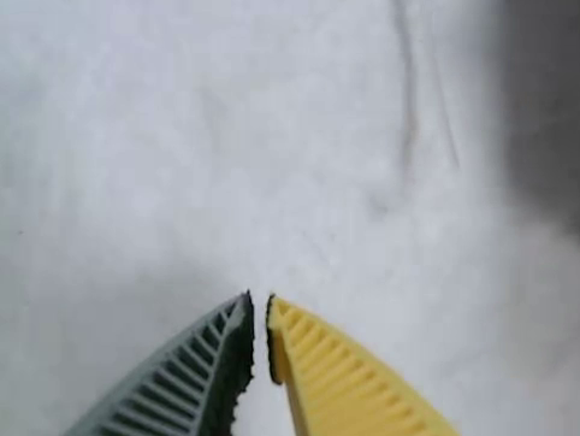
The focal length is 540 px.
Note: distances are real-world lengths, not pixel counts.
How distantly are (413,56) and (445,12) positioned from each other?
0.019 m

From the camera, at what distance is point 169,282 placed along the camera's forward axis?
0.161 metres

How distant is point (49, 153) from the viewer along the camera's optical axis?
6.76 inches

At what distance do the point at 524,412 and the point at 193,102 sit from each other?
0.132m

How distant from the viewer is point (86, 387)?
0.511 ft

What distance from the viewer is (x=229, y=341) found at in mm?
113

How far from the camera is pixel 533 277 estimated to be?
6.12 inches

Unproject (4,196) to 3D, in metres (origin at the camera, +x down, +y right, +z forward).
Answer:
(-0.007, -0.089, 0.169)

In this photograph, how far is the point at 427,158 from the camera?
0.540 ft

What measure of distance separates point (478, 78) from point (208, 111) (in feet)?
0.280

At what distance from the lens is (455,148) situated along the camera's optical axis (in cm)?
16.5

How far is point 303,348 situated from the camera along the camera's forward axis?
113 mm

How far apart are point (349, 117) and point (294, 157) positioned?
21 mm

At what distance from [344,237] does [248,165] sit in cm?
3.7

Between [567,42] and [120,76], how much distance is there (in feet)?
0.467

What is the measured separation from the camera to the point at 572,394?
148 mm

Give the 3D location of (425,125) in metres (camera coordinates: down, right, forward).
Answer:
(-0.028, 0.042, 0.167)

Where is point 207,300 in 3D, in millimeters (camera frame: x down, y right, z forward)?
(24, -24, 159)
